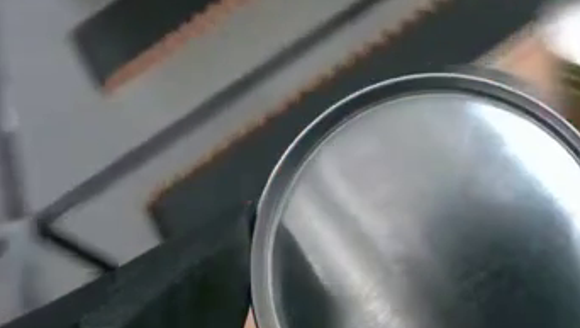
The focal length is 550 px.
distance from camera to the point at x=258, y=84 = 6 feet
depth to the point at x=409, y=0 = 6 feet
the point at x=72, y=0 camera depth = 8 feet
